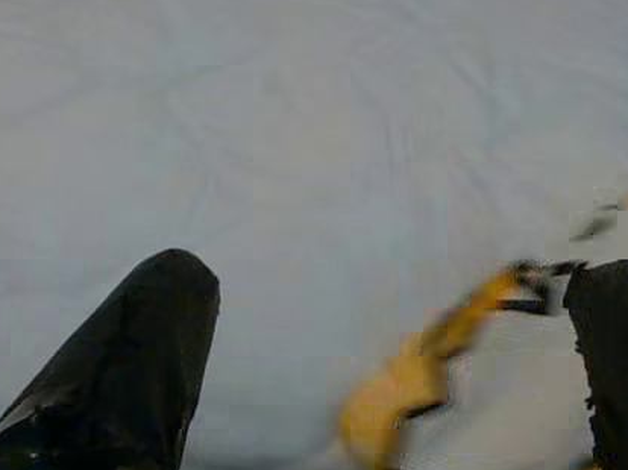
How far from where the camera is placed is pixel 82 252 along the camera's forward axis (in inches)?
11.24

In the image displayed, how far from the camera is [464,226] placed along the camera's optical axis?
29.1 cm

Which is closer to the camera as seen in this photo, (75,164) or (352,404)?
(352,404)

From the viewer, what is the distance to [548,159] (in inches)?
12.48

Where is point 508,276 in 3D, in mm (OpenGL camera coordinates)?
(87, -19, -271)

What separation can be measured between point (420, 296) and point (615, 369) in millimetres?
185

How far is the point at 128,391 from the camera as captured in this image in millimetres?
70

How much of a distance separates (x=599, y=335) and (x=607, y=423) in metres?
0.013

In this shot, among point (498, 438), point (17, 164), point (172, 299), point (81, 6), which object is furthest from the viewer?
point (81, 6)

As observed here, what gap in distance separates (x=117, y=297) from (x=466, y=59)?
0.331 metres

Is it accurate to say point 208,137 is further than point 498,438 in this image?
Yes

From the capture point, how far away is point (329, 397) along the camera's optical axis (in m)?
0.257

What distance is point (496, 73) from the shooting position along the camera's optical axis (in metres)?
0.363

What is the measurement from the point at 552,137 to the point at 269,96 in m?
0.159

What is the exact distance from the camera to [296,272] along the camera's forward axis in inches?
11.01

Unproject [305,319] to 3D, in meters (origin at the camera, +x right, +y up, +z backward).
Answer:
(-0.004, -0.037, -0.269)

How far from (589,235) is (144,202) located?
211mm

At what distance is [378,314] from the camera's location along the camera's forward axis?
268mm

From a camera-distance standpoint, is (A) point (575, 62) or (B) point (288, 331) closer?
(B) point (288, 331)

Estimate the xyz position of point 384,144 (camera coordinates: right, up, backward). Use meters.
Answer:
(0.037, 0.048, -0.324)

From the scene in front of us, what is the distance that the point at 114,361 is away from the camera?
2.81 inches

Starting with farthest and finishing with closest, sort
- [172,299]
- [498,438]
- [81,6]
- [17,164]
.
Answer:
[81,6] > [17,164] > [498,438] > [172,299]

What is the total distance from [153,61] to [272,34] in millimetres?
75
